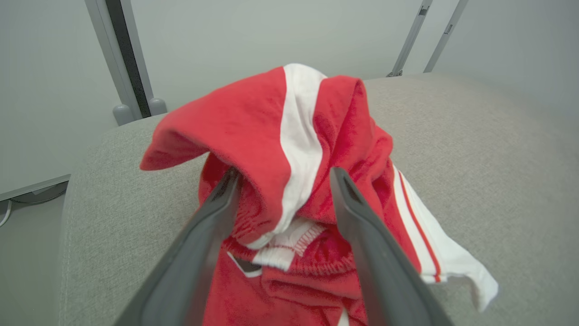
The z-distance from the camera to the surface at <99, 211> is 207mm.
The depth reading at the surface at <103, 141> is 289mm.
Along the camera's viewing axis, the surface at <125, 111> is 540mm out.
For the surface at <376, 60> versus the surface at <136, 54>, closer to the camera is the surface at <136, 54>.
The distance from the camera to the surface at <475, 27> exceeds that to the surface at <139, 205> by 563mm.
